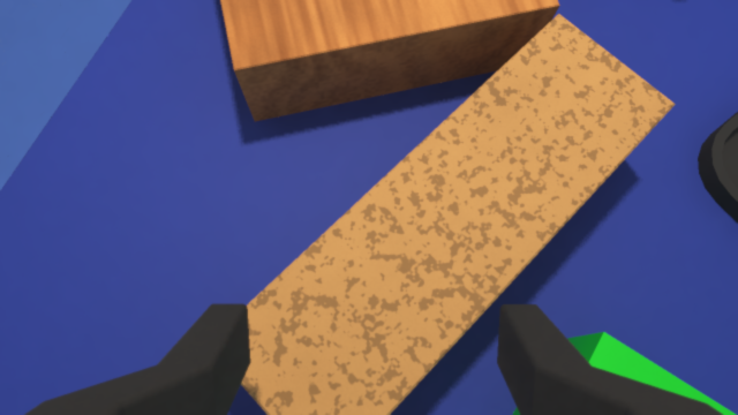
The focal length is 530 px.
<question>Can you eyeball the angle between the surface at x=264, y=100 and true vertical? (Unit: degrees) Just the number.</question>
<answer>0</answer>
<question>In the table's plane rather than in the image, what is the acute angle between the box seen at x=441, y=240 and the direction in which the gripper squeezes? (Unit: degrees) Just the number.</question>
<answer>45</answer>
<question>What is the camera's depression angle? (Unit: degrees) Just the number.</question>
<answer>72</answer>
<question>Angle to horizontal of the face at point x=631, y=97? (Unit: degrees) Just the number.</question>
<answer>0</answer>
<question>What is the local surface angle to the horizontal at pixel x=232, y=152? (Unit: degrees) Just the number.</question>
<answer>0</answer>
